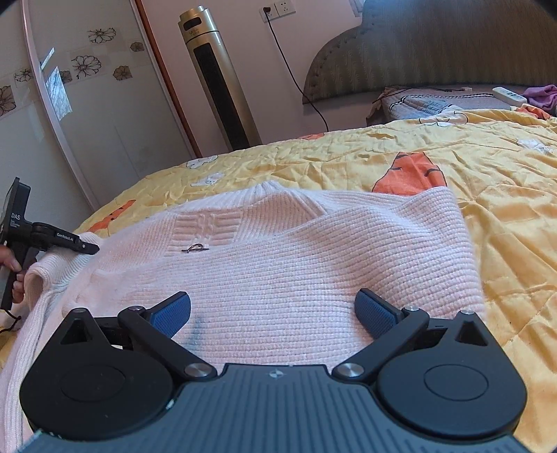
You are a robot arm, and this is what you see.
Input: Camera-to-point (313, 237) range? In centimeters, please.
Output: approx. 19.7 cm
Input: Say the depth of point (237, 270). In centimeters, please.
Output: approx. 20.3 cm
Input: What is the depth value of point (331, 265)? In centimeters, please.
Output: approx. 17.4 cm
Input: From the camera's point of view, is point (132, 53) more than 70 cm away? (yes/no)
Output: yes
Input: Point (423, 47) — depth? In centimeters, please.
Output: approx. 79.2 cm
